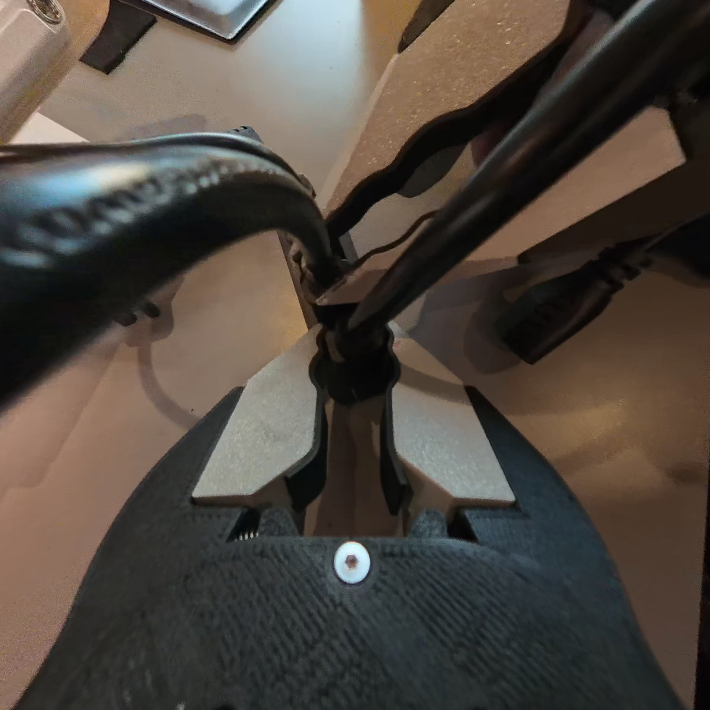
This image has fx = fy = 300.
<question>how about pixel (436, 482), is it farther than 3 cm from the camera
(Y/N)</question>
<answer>Y</answer>
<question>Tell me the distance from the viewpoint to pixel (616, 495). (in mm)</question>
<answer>Roughly 151 mm.</answer>
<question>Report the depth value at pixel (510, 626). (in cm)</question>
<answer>Around 4.3 cm.</answer>
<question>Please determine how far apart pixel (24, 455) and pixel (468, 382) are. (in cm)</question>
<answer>They're about 26.6 cm apart.</answer>
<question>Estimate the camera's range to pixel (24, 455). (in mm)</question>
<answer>Maybe 177 mm.</answer>
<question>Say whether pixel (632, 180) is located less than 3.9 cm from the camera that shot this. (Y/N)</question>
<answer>N</answer>
